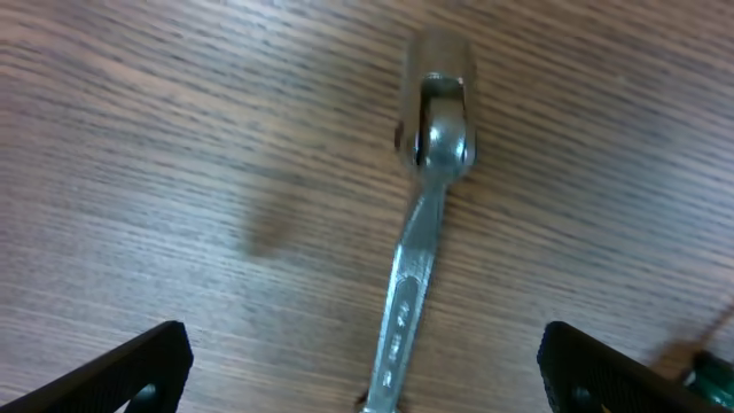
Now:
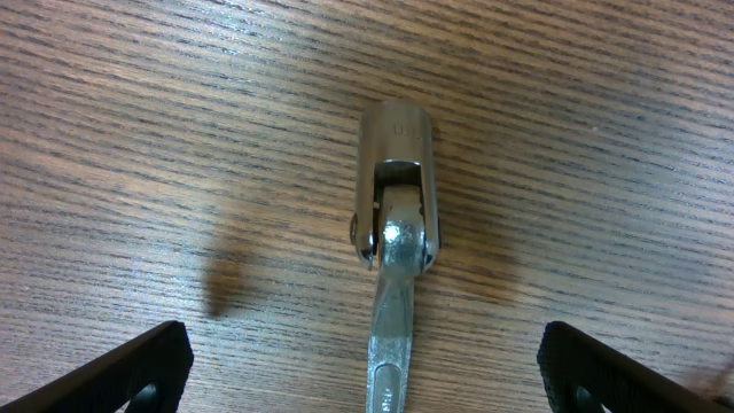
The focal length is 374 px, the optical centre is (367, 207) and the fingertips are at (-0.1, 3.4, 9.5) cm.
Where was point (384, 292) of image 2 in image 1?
[419, 201]
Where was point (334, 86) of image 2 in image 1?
[382, 14]
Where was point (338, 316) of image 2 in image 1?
[362, 240]
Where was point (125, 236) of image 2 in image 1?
[171, 145]
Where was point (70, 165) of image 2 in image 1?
[129, 71]
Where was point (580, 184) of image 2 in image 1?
[601, 132]
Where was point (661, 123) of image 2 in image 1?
[684, 78]
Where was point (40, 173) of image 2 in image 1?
[100, 77]
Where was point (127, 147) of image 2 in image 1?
[184, 57]
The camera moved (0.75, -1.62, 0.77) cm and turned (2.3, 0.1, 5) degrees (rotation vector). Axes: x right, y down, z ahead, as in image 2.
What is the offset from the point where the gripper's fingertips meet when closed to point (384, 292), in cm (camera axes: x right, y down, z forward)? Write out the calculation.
In image 1: (419, 201)
Lens distortion: small
With the camera's turn undone = (419, 201) rotated by (-2.3, -0.1, -5) degrees = (418, 212)
Disparity in y = 212 - 292 = -80 px
Pixels from centre = 212 - 207 = 5 px
Depth = (focal length · move down - pixels from centre · move ahead) / disparity = (374 · (-1.62) - 5 · 0.77) / (-80) = (-605.88 - 3.85) / (-80) = -609.73 / (-80) = 7.6 cm
Right of the camera = (x - centre x) · depth / focal length = (384 - 367) · 7.6 / 374 = 0.3 cm
Down from the camera = (y - centre y) · depth / focal length = (292 - 207) · 7.6 / 374 = 1.7 cm
Offset = (right, down, depth) - fingertips = (0.3, 1.7, 7.6) - (-0.1, 3.4, 9.5) = (0.4, -1.7, -1.9) cm
Would the fingertips close on that exact spot? no
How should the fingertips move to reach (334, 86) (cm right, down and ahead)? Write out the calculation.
In image 1: (382, 14)
Lens distortion: small
With the camera's turn undone = (382, 14) rotated by (-2.3, -0.1, -5) degrees = (365, 32)
Disparity in y = 32 - 86 = -54 px
Pixels from centre = 32 - 207 = -175 px
Depth = (focal length · move down - pixels from centre · move ahead) / disparity = (374 · (-1.62) - (-175) · 0.77) / (-54) = (-605.88 - (-134.75)) / (-54) = -471.13 / (-54) = 8.7 cm
Right of the camera = (x - centre x) · depth / focal length = (334 - 367) · 8.7 / 374 = -0.8 cm
Down from the camera = (y - centre y) · depth / focal length = (86 - 207) · 8.7 / 374 = -2.8 cm
Offset = (right, down, depth) - fingertips = (-0.8, -2.8, 8.7) - (-0.1, 3.4, 9.5) = (-0.7, -6.2, -0.8) cm
Would the fingertips close on that exact spot? no
